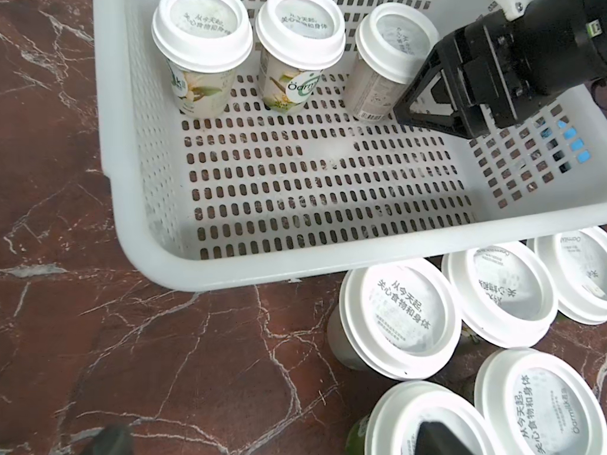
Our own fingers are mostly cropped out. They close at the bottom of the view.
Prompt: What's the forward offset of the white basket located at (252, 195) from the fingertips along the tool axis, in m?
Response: 0.232m

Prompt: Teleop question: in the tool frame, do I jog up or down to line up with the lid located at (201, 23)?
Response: up

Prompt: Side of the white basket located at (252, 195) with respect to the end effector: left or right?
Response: left

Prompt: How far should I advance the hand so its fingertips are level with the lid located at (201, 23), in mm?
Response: 265mm

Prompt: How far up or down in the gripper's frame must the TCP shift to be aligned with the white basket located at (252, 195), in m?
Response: 0.045m down

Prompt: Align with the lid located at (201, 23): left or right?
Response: left

